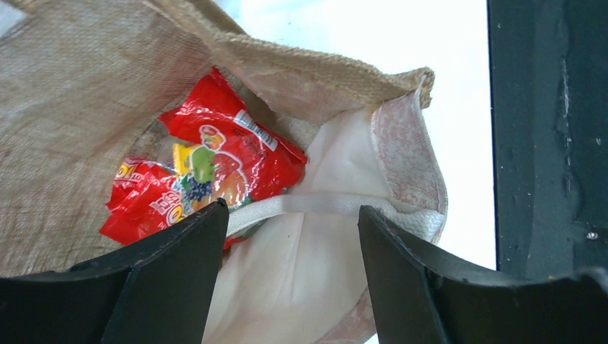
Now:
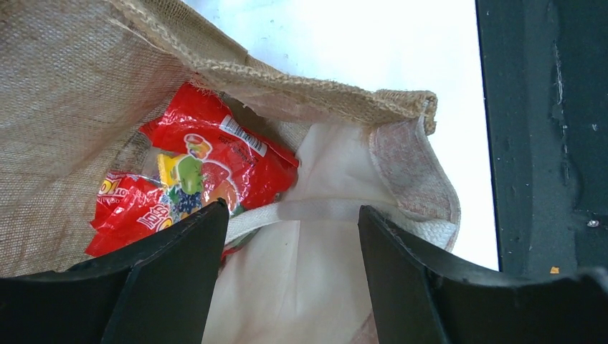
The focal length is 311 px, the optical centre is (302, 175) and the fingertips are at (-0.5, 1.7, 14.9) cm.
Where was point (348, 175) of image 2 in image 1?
[349, 161]
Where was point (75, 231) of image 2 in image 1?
[91, 211]
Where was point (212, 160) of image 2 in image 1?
[224, 151]
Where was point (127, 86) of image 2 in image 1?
[150, 72]
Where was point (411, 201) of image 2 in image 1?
[403, 191]
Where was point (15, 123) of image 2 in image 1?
[48, 101]
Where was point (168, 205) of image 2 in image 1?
[179, 192]
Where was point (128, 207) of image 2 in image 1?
[142, 191]
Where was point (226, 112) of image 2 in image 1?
[241, 107]
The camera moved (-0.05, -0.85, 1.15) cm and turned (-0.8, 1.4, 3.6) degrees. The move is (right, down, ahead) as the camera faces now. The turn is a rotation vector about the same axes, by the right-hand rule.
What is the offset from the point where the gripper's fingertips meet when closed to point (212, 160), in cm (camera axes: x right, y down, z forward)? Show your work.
Match in image 1: (224, 151)
Lens distortion: small
With the camera's turn undone = (224, 151) rotated by (0.8, -1.4, -3.6) degrees = (214, 152)
Shift in y = 152 − 160 = -8 px, too small to triangulate
Depth by eye ≈ 28.3 cm
Right of the camera = (x − centre x) × depth ÷ focal length = (212 − 302) × 28.3 ÷ 311 = -8.2 cm
Down from the camera = (y − centre y) × depth ÷ focal length = (160 − 175) × 28.3 ÷ 311 = -1.4 cm
Offset = (right, down, depth) − fingertips = (-8.2, -1.4, 28.3) − (-0.5, 1.7, 14.9) = (-7.7, -3.1, 13.4) cm
Would closing now pinch that exact spot? no
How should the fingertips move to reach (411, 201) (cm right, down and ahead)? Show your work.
Match in image 1: (403, 191)
Lens distortion: small
With the camera's turn undone = (403, 191) rotated by (0.8, -1.4, -3.6) degrees = (395, 180)
Shift in y = 180 − 201 = -21 px
Pixels from centre = 180 − 175 = 5 px
Depth = (focal length × move down − pixels from centre × move ahead) ÷ shift = (311 × (-0.85) − 5 × 1.15) ÷ (-21) = (-264.35 − 5.75) ÷ (-21) = -270.1 ÷ (-21) = 12.9 cm
Right of the camera = (x − centre x) × depth ÷ focal length = (411 − 302) × 12.9 ÷ 311 = 4.5 cm
Down from the camera = (y − centre y) × depth ÷ focal length = (201 − 175) × 12.9 ÷ 311 = 1.1 cm
Offset = (right, down, depth) − fingertips = (4.5, 1.1, 12.9) − (-0.5, 1.7, 14.9) = (5.0, -0.6, -2.0) cm
Would closing now pinch that exact spot? no
